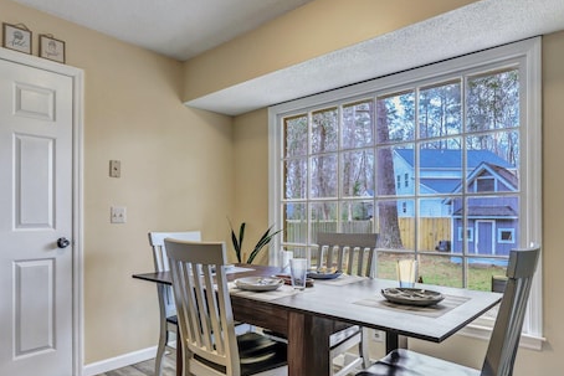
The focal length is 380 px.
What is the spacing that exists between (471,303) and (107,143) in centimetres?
246

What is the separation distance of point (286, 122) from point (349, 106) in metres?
0.65

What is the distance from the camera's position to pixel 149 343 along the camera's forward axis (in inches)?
112

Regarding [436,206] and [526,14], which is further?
[436,206]

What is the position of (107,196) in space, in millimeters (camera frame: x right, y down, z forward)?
(-1268, 65, 2681)

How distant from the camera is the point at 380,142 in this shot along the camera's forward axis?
111 inches

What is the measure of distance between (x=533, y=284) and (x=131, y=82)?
2939 millimetres

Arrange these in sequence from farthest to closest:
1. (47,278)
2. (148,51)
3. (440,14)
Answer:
(148,51) > (47,278) > (440,14)

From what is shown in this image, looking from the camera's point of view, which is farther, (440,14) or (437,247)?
(437,247)

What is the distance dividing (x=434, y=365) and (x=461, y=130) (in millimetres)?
1504

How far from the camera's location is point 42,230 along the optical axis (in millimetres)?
2336

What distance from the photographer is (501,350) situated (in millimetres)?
1204

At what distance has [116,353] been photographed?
2.64 m

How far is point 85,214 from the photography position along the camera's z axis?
255 cm

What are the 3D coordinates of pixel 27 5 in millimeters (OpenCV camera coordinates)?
(-1589, -1134, 2360)

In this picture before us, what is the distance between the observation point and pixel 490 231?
2337mm

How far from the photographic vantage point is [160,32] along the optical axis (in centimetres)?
276

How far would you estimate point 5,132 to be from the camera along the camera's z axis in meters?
2.22

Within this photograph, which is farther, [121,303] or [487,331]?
[121,303]

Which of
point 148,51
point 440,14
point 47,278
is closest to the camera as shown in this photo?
point 440,14

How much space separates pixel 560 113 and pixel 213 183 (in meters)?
2.50

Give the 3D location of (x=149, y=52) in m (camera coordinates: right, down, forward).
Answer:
(-1.05, -1.06, 3.03)

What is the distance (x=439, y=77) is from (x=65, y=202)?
2574 millimetres
